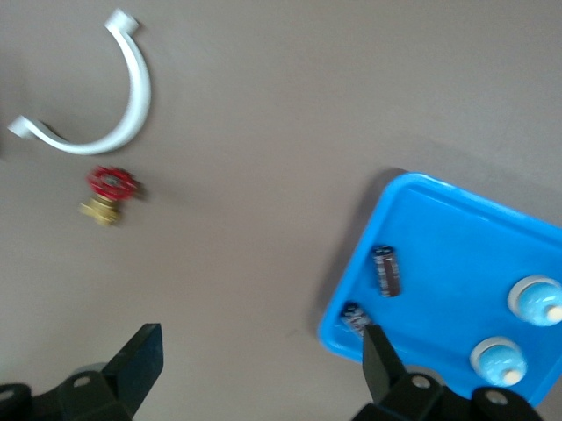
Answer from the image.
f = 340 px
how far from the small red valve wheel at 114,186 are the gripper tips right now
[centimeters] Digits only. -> 32.2
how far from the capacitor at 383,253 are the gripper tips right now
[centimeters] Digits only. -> 29.4
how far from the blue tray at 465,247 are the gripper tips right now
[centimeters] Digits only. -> 37.6
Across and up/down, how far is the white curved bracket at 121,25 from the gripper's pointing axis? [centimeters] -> 16.9 left; 25.1 up
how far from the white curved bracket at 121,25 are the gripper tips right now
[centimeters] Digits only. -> 38.0
